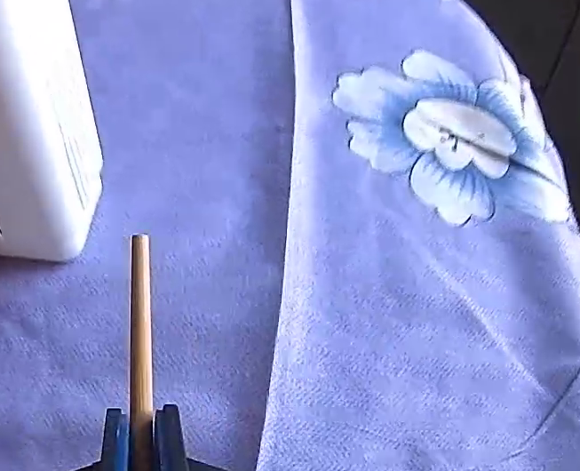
In this photo, does the spot at column 34, row 66 lie less than 300 mm from the point the shot was taken from? Write 1 for yes and 0 for no.
=> 1
Estimate, in the real 3D scene, the distance from the spot at column 267, row 180 to the spot at column 458, row 445. Give it in mm.
=> About 146 mm.
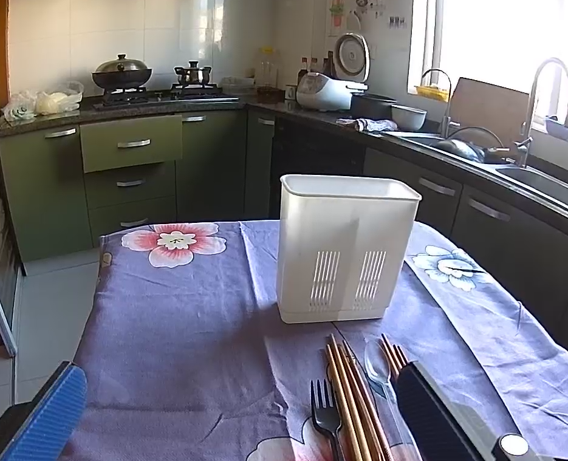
In this photo, does the spot at column 327, row 267 lie less than 200 mm from the point the shot was taken from? Write 1 for yes and 0 for no.
=> 0
Estimate, in the real 3D scene, the distance from the spot at column 326, row 219 to the spot at column 63, row 282. Give it in mm.
=> About 1679 mm.
